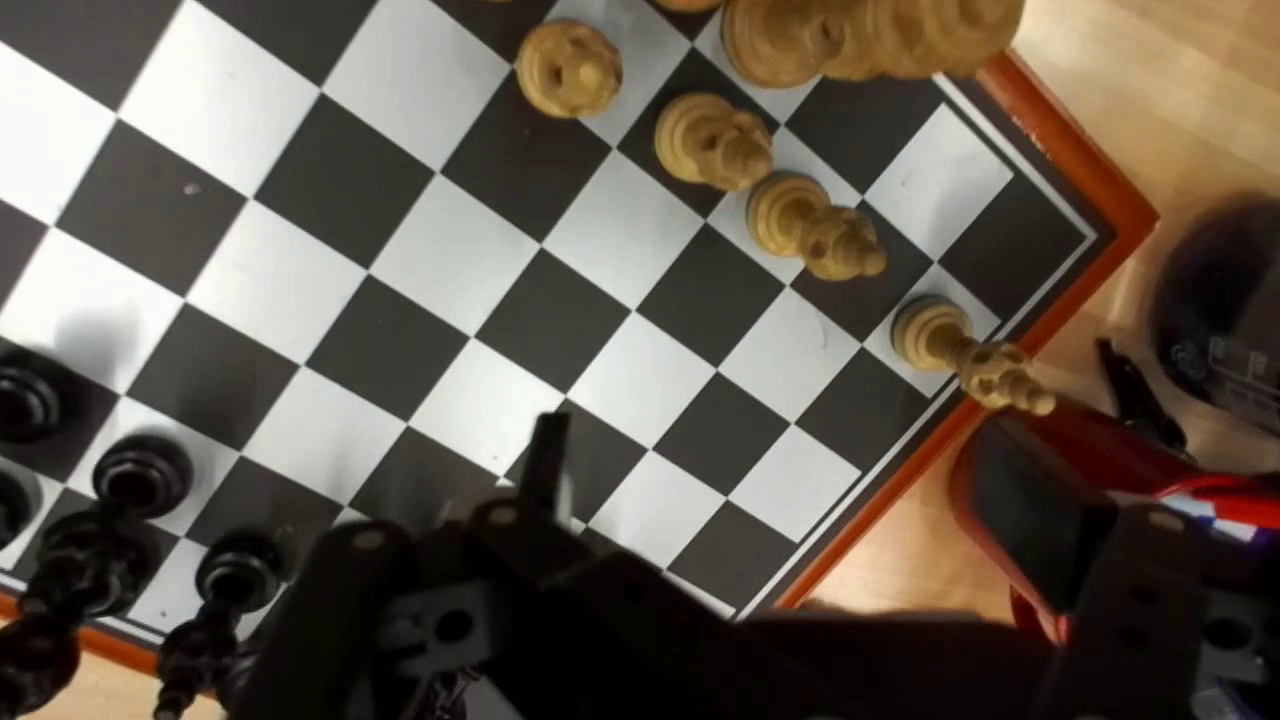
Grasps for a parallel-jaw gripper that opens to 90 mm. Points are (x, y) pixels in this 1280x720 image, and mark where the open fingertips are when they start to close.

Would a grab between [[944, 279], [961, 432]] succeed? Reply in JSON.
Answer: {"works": true}

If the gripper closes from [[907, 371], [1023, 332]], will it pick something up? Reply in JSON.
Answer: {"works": true}

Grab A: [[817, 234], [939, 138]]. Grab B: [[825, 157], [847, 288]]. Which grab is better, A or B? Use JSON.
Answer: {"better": "B", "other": "finger_hits_object"}

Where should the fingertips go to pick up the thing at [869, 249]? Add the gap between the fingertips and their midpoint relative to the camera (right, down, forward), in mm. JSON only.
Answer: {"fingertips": [[778, 292], [850, 166]], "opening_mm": 43, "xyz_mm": [53, -40, 224]}

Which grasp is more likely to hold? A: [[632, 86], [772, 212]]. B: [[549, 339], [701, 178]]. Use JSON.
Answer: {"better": "A", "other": "finger_hits_object"}

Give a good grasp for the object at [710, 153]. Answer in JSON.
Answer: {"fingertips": [[688, 215], [743, 67]]}

